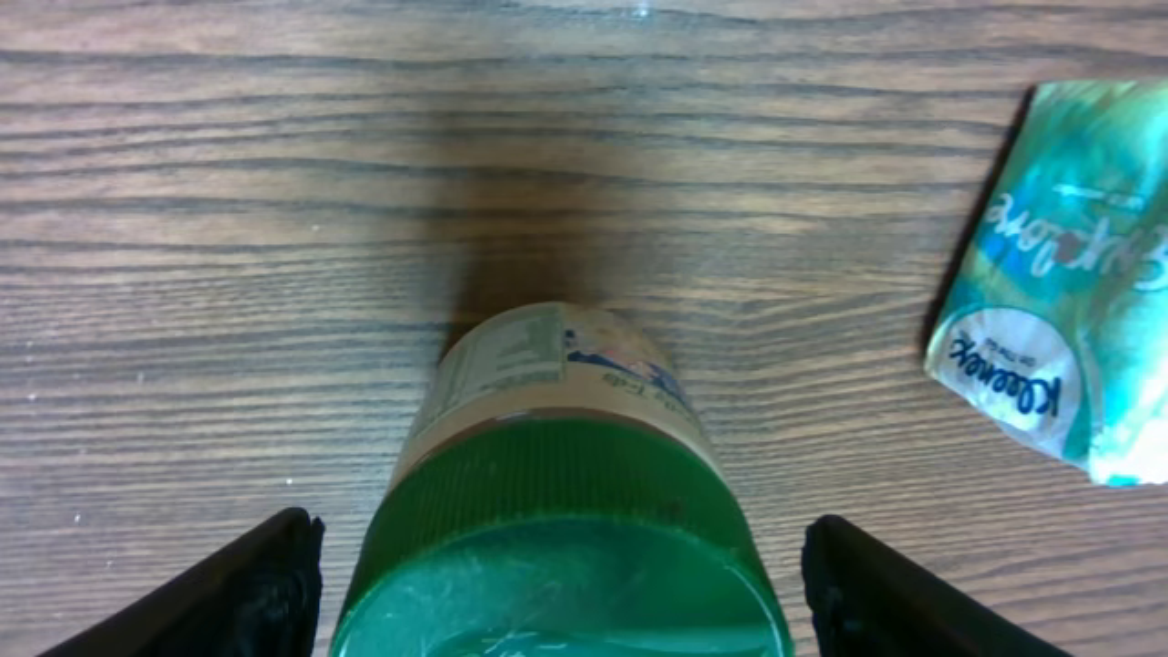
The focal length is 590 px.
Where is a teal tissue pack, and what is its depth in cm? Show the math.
Position in the image: (1048, 344)
Edge pixels: (1046, 84), (1046, 451)
Span in pixels = 451 − 84 = 367 px
Real span ≈ 8.3 cm
Distance = focal length × real span ÷ span in pixels = 590 × 8.3 ÷ 367 = 13.3 cm
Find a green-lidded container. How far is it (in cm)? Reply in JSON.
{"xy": [561, 546], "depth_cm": 7.1}
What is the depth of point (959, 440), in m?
0.17
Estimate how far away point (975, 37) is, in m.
0.13
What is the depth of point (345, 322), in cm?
14.8
